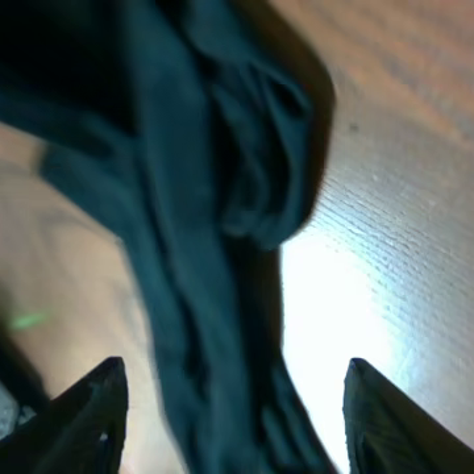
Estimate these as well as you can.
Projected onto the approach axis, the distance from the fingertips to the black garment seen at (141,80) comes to 8.8 in.
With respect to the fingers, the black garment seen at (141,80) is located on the left.
